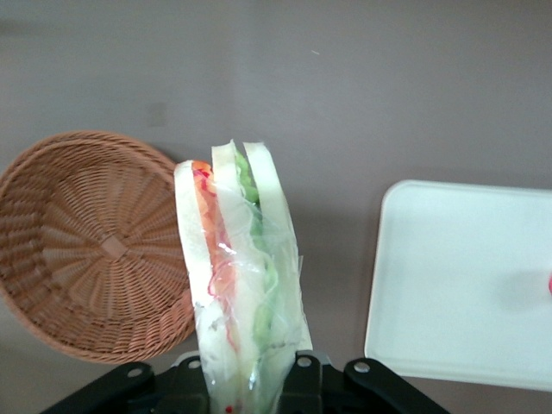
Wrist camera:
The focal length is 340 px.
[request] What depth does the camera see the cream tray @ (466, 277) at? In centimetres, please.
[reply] 43.8
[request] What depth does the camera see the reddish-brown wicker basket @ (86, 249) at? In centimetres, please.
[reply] 44.8
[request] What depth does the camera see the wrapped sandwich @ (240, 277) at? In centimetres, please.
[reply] 12.9
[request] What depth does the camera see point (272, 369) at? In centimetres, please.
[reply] 11.6
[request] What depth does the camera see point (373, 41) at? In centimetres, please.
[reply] 40.2
